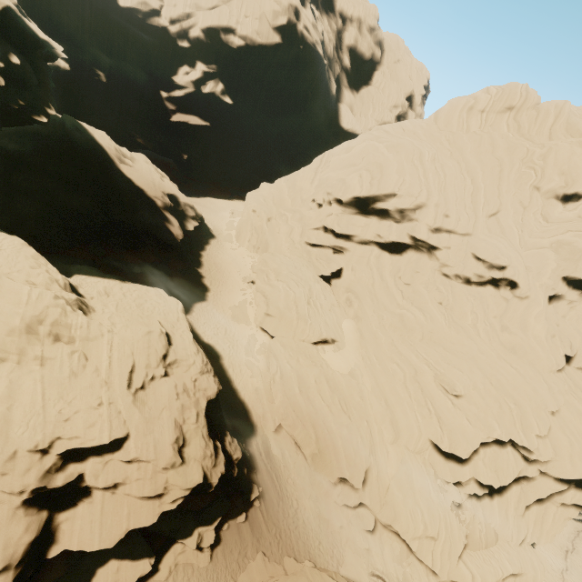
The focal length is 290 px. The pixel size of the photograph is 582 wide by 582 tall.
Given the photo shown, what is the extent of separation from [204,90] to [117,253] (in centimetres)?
4135

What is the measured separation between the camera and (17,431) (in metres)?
11.6

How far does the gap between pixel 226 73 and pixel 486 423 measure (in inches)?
2613

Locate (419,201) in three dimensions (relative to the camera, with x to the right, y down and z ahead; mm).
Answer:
(14074, -9797, 31828)

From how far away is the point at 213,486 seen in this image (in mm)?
16594

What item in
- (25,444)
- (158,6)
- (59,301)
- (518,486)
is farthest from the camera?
(158,6)

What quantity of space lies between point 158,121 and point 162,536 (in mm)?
60543

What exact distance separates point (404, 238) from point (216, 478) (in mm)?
29540

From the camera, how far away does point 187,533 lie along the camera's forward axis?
16266 mm

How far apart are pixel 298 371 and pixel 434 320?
16137 millimetres

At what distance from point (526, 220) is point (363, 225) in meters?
18.2

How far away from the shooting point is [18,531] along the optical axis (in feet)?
36.0

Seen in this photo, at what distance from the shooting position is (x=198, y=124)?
57.0 metres

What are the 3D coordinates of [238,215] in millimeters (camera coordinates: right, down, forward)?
(-9703, -13922, 54000)

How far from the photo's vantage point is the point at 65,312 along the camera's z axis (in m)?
15.1

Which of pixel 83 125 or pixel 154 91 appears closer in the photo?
pixel 83 125

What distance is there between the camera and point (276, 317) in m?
30.3

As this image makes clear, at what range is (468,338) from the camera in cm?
3089

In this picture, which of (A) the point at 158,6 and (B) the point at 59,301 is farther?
(A) the point at 158,6

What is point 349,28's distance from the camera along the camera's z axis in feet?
261

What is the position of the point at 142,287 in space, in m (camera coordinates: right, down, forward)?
(-11.72, -0.25, 22.94)

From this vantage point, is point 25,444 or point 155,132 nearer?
point 25,444

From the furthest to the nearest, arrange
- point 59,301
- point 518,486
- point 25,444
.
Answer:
point 518,486 > point 59,301 > point 25,444
